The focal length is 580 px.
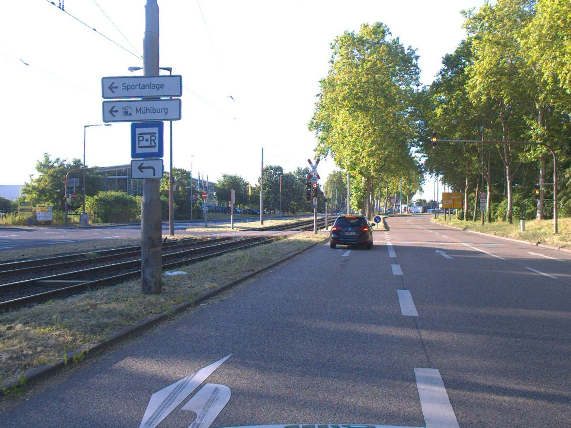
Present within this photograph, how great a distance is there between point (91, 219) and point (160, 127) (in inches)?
2274

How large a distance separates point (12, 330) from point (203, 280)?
200 inches

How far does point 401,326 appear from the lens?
7.89m

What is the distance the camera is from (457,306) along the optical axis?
379 inches

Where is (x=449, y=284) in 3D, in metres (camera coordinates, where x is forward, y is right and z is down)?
(12.69, 3.63, 1.48)

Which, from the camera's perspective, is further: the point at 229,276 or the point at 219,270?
the point at 219,270

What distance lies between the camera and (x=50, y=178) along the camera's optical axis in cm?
6126

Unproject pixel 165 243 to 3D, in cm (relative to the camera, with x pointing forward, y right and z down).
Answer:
(2921, -605, 139)

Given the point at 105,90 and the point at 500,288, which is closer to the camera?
the point at 105,90

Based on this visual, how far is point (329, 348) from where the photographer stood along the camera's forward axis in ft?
21.4

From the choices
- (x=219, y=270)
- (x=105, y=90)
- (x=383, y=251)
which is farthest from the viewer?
(x=383, y=251)

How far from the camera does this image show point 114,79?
9863 mm

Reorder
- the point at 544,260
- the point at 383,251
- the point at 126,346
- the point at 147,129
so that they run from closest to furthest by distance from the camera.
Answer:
the point at 126,346 → the point at 147,129 → the point at 544,260 → the point at 383,251

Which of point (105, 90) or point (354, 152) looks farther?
point (354, 152)

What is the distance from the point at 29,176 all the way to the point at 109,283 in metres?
54.4

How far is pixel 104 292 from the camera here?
10218mm

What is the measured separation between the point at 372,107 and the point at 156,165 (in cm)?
4779

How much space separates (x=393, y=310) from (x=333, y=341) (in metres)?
2.52

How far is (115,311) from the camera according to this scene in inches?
303

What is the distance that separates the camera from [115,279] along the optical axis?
1301 cm

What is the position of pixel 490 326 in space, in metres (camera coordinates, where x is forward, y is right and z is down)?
(7.88, 2.83, 1.49)

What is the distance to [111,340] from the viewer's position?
641cm

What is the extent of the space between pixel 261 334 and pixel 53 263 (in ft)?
45.6
